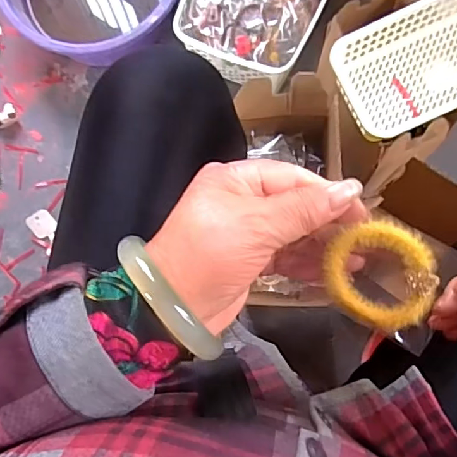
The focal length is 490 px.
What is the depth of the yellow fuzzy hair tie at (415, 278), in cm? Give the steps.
Edge pixels: (323, 279), (439, 280)
Real size ~ 6.1 cm
Size in pixels = sqrt((439 - 323)**2 + (280 - 279)**2) = 116 px
Distance from the camera = focal length * real size / size in pixels = 490 * 6.1 / 116 = 25.8 cm
